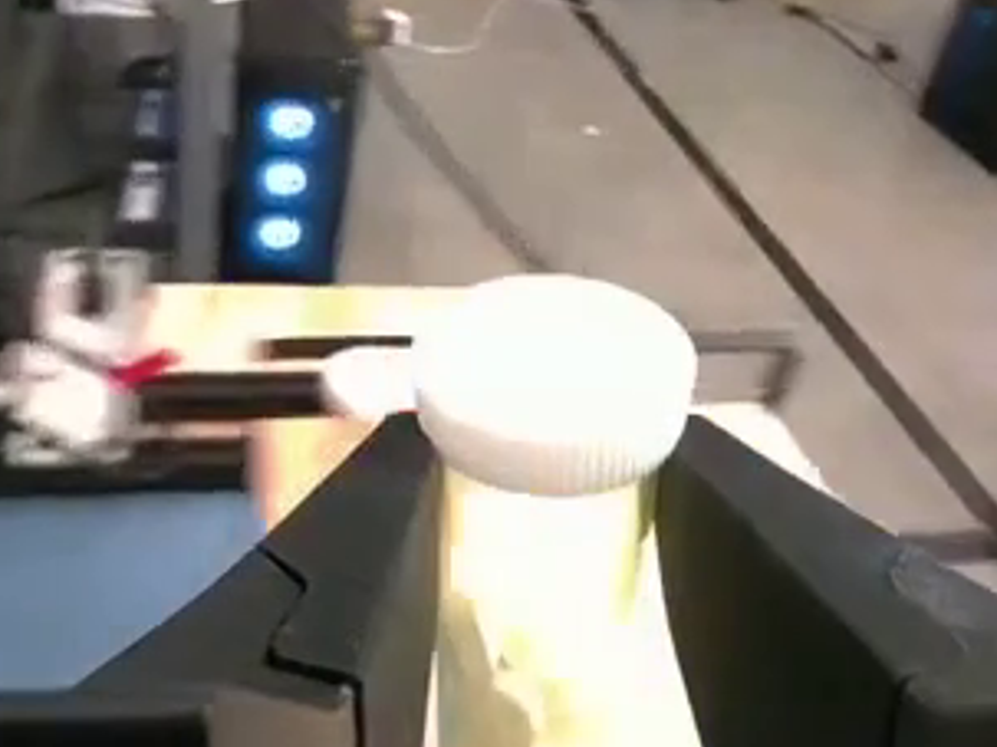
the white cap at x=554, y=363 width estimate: 2.5 cm
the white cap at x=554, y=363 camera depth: 9.9 cm
